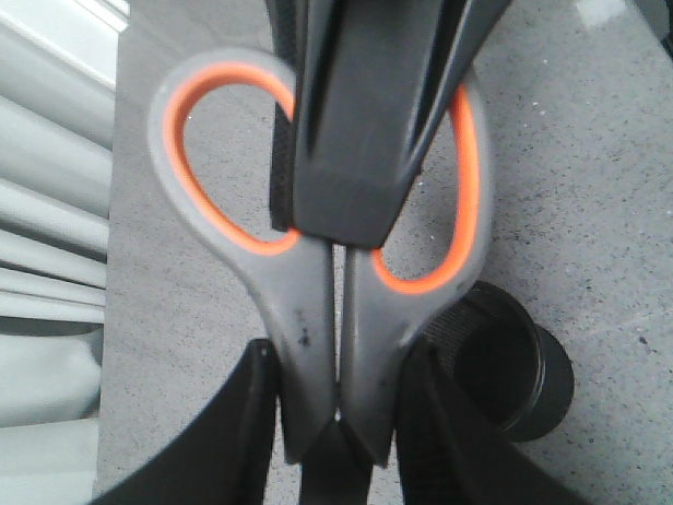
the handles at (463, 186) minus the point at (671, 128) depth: -26.6 cm
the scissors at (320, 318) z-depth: 10.5 cm
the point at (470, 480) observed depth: 6.9 cm
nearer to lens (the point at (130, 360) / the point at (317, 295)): the point at (317, 295)
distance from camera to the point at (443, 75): 10.0 cm
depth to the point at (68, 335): 64.7 cm
